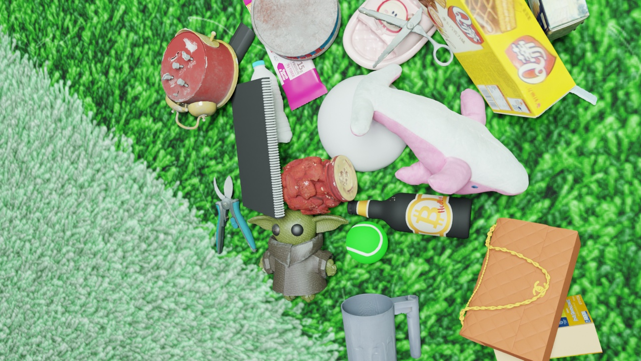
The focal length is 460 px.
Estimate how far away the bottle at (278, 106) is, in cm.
74.2
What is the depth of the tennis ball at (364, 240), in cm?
71.5
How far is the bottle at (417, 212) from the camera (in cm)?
68.8
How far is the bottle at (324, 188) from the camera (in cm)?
70.9
